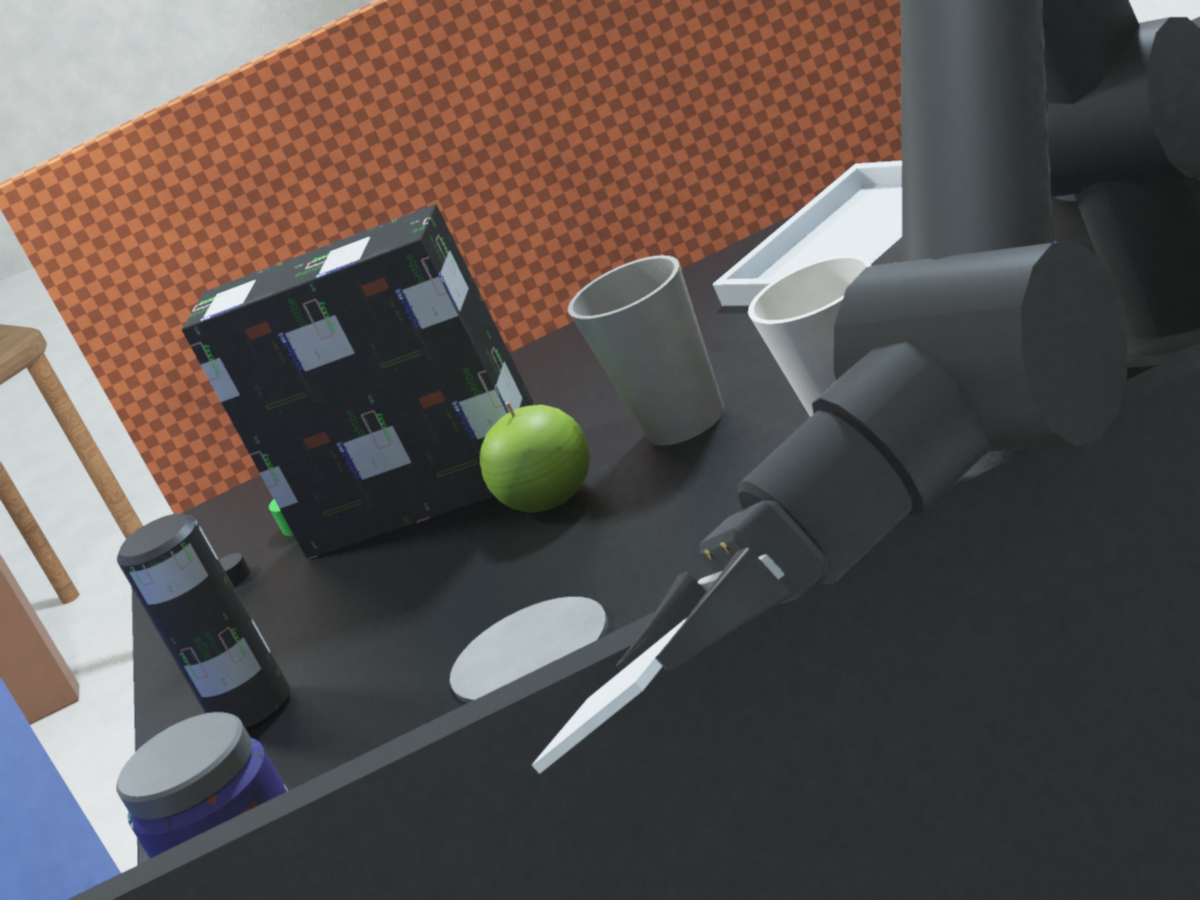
what's the real distance the point at (1177, 177) to the cup near (651, 347) -> 0.39 metres.
What's the distance between the box near (361, 379) and the tile near (605, 703)? -> 0.67 metres.
camera to the cup near (651, 347) distance pls -> 1.59 metres.
From this vantage point, how far off is the point at (990, 522)? -> 1.14 metres.
